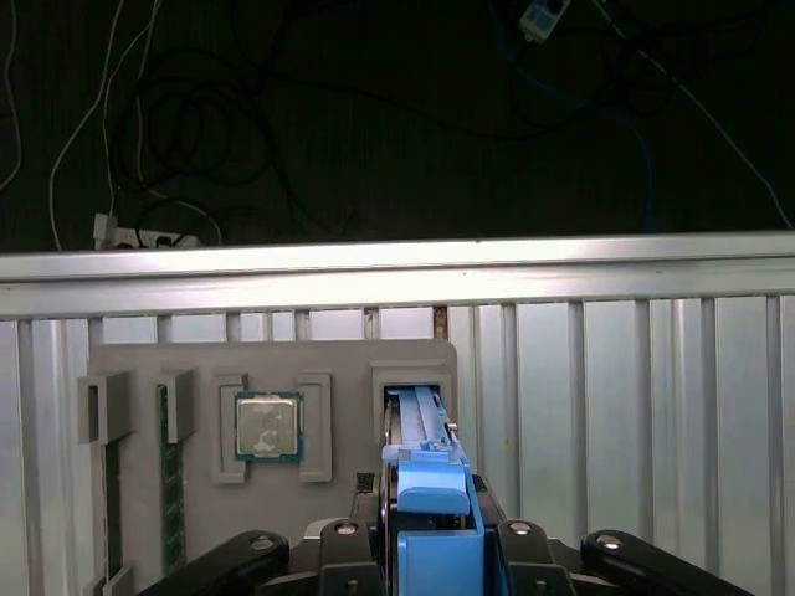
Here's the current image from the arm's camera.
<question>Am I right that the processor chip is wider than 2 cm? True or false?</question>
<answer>True.</answer>
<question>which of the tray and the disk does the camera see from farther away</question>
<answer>tray</answer>
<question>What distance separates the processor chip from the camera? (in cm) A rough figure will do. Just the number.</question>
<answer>26</answer>
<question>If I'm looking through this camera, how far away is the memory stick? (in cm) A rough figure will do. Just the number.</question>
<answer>26</answer>
